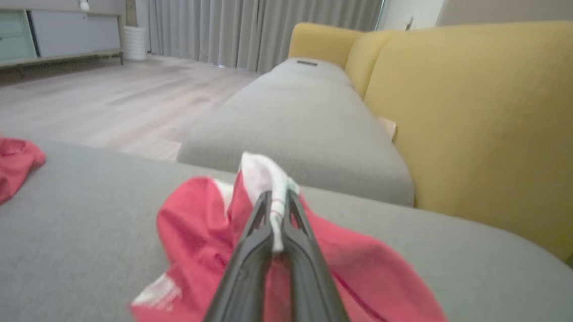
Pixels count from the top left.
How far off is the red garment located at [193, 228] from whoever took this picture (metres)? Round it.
0.18 meters
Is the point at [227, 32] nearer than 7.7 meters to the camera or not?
yes
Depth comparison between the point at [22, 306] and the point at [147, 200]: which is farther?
the point at [147, 200]
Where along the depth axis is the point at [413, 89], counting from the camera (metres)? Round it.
0.79 meters
